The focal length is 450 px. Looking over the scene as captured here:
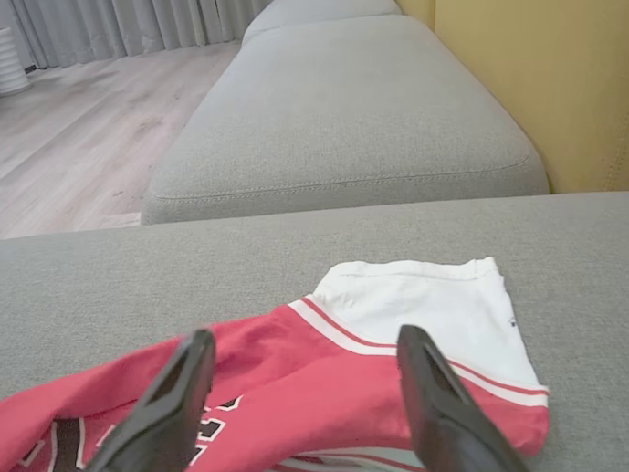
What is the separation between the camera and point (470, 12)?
3.489 ft

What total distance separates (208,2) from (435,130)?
336.9 cm

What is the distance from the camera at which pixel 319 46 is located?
1.14m

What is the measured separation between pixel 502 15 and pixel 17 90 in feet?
10.62

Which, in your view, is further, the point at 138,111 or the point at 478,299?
the point at 138,111

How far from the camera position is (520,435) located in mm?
194

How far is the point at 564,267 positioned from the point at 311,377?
21.5 cm

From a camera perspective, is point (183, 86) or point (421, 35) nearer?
point (421, 35)

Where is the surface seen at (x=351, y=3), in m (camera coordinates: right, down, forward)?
(0.138, -0.863, 1.835)

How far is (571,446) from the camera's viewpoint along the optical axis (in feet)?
0.69

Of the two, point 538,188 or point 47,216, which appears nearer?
point 538,188

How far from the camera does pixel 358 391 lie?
198 millimetres

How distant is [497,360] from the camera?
25.1cm

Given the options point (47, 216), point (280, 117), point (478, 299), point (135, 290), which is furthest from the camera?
point (47, 216)

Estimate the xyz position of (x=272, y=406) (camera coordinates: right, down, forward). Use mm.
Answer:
(-19, 79, 199)

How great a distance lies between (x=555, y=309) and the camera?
0.951ft

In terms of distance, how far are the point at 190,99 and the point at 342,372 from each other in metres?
2.34

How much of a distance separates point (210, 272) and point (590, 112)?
19.04 inches

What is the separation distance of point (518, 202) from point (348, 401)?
0.32m

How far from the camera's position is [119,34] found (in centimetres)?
360.9

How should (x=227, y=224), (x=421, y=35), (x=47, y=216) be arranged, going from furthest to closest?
1. (x=47, y=216)
2. (x=421, y=35)
3. (x=227, y=224)

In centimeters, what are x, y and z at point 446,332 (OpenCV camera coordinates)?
(8.1, 5.9, 27.3)

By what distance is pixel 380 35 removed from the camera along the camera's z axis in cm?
118.7
